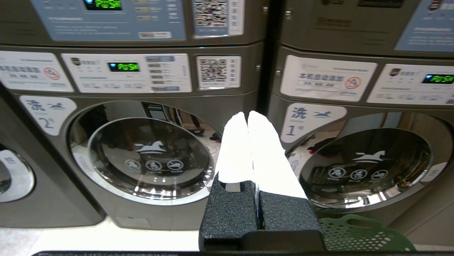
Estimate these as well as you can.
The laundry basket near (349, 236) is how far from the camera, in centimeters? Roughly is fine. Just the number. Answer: 98
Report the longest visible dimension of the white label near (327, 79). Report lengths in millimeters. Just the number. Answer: 195
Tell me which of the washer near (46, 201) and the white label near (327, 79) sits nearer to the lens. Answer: white label
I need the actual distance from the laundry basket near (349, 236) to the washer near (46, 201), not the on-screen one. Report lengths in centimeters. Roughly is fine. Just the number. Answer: 132
